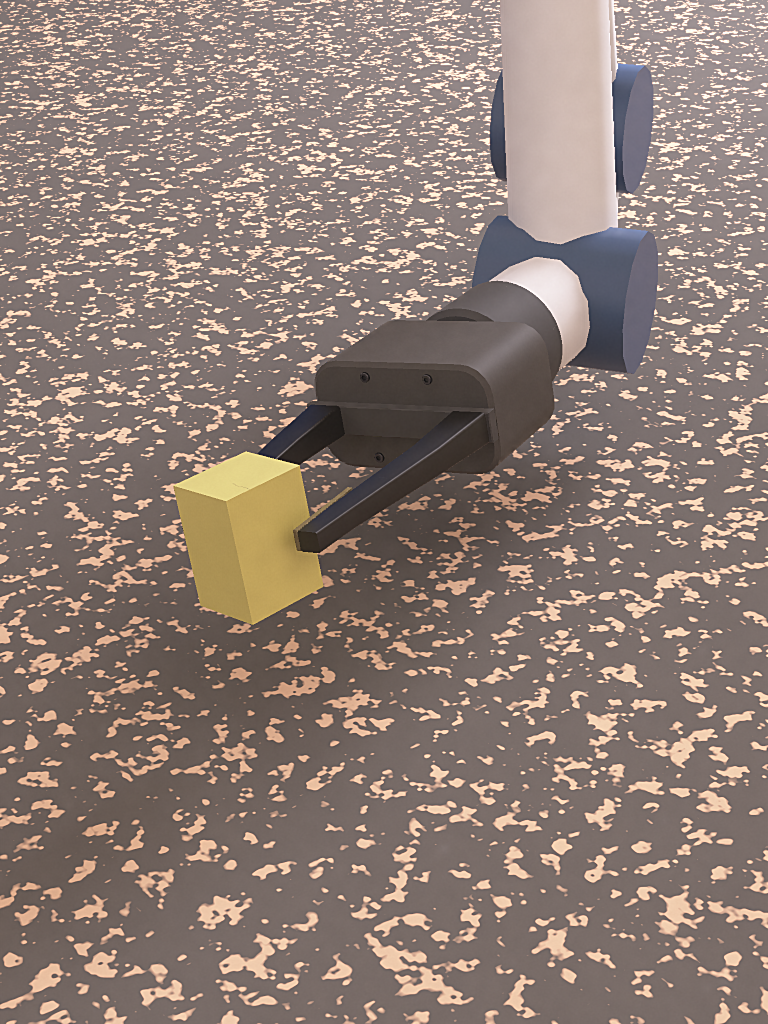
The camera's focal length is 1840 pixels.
Query: Find the distance between the block near x=247, y=536 and the camera. Measure in m. Just the number.
Result: 0.743
Query: Who's closer to the camera, the spot at x=698, y=43 or the spot at x=58, y=320?
Result: spot at x=58, y=320
Query: Quick one: depth of the spot at x=385, y=468 in m? Just the number.
Result: 0.796
Query: Distance of the spot at x=698, y=43 relative to the spot at x=345, y=314 in m? Just the number.
Result: 0.732
Query: What is the depth value of the spot at x=345, y=314 in m? Just the number.
Result: 1.194
Query: depth from camera for the spot at x=323, y=750
Measure in m. Just the number.
Result: 0.776
Query: What's the distance to the spot at x=406, y=393 from the camera position in m? Just the number.
Result: 0.859
